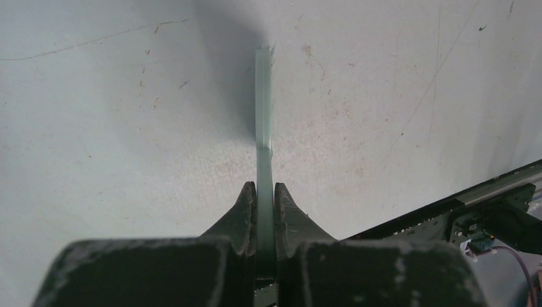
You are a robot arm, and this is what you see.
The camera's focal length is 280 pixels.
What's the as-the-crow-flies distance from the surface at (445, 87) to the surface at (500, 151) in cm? 19.7 cm
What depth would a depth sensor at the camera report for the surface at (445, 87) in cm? 35.3 cm
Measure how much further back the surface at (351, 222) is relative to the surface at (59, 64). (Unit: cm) 18.2 cm
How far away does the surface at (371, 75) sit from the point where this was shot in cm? 30.8 cm
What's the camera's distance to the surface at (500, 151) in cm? 44.8 cm
